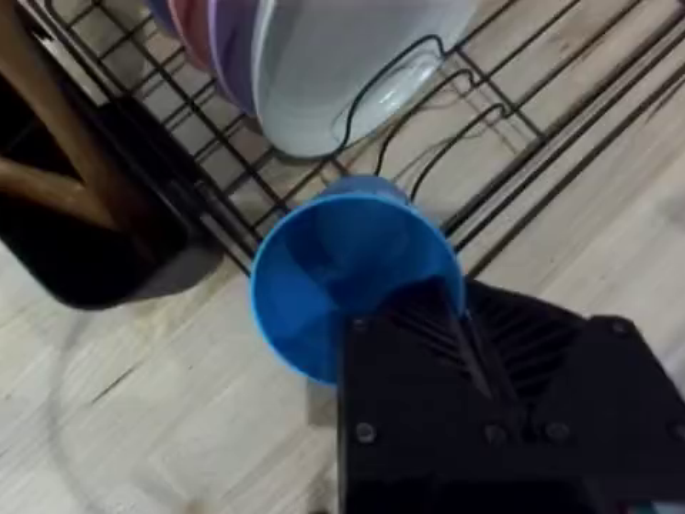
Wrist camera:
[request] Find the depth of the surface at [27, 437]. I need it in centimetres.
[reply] 28.5
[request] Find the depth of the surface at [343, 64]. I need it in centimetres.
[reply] 28.2
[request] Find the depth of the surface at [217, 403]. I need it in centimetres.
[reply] 30.0
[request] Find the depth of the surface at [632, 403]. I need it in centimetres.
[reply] 13.2
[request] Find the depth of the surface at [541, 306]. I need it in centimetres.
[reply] 17.6
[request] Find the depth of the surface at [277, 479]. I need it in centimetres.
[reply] 29.8
